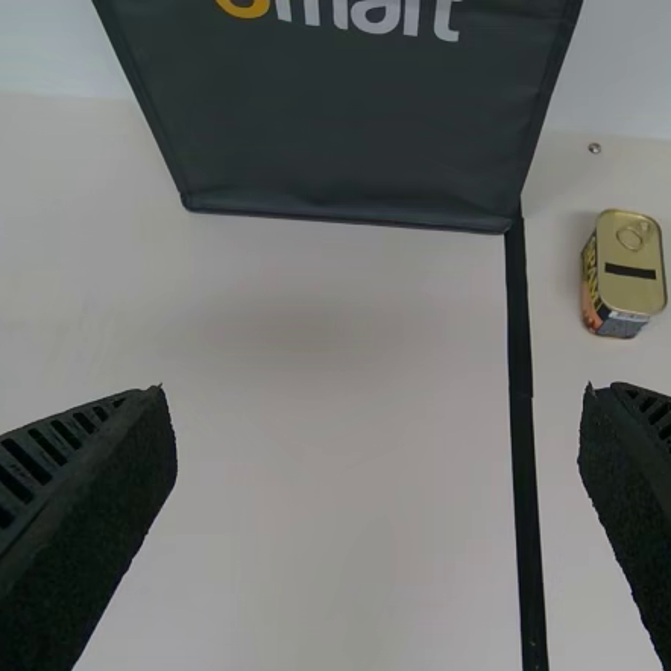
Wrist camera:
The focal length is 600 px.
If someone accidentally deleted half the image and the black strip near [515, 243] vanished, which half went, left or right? right
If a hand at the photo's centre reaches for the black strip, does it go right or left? right
